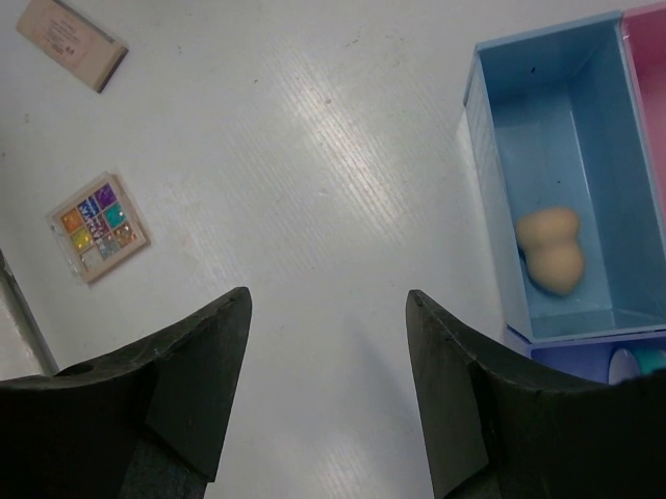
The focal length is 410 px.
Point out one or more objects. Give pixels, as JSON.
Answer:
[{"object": "tray", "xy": [482, 177]}]

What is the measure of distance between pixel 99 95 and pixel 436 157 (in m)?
0.296

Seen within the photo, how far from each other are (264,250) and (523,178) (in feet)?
0.647

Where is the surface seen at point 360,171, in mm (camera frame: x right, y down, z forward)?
(14, -57, 309)

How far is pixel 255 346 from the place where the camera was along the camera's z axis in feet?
1.043

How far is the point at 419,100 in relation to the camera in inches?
11.93

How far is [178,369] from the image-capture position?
3.44 inches

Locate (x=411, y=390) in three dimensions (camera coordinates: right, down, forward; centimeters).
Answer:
(5.0, 10.4, 29.4)

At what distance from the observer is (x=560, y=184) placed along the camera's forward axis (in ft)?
0.915

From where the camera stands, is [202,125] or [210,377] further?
[202,125]

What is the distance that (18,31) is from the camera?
0.372 metres

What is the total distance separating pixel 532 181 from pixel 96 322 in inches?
14.39

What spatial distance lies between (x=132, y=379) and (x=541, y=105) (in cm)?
30.2

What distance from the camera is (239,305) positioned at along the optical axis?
137 millimetres

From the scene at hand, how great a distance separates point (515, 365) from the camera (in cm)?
8.0

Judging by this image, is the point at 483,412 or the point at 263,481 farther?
the point at 263,481

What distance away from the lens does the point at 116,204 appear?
34.6cm

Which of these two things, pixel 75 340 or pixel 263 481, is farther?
pixel 75 340
